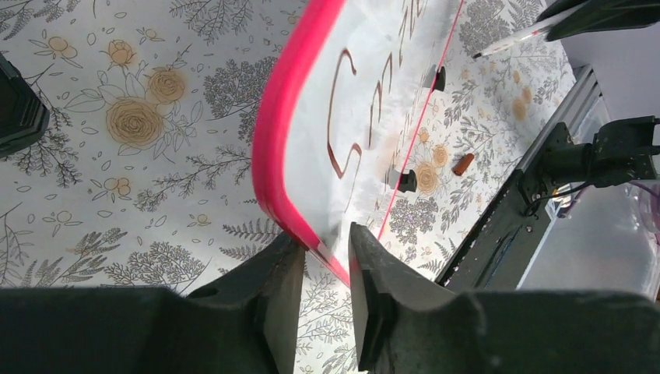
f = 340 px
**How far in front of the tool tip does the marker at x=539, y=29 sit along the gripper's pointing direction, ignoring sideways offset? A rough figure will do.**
Roughly 18 cm.

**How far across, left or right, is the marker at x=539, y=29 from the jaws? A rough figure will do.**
Close to 17 cm to the right.

